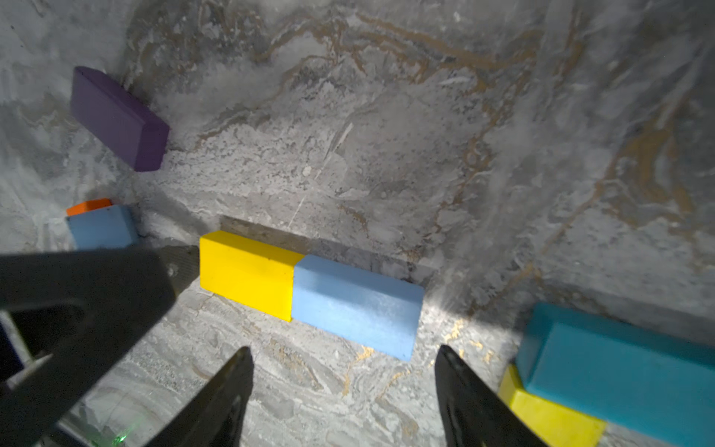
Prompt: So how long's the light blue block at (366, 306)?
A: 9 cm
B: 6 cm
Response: B

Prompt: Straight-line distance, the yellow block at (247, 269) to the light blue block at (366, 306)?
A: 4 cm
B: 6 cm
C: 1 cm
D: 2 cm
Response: B

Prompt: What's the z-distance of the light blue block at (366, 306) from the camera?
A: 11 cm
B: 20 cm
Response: A

